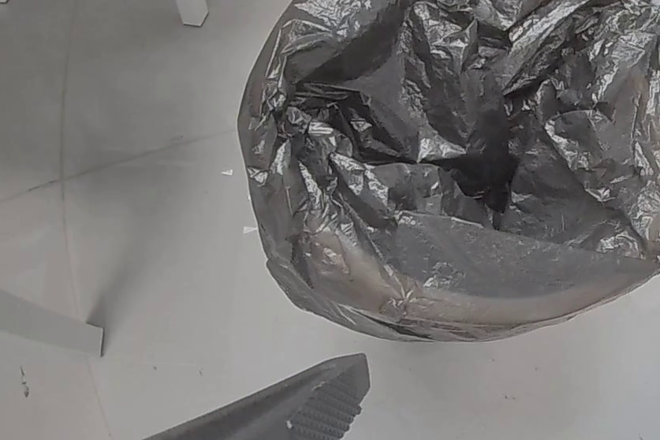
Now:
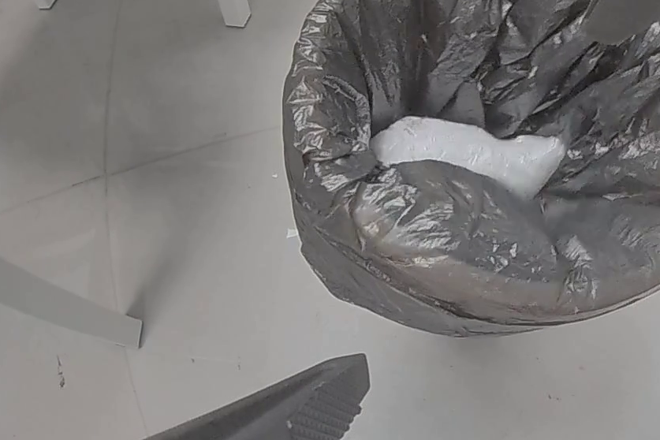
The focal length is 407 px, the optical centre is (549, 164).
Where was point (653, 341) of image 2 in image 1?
[606, 341]
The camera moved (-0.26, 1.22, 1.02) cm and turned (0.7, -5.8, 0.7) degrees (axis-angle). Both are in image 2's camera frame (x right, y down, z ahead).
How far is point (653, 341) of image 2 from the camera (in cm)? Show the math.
Match in image 1: (606, 341)
Lens distortion: too large to triangulate
Depth by eye ≈ 41.9 cm
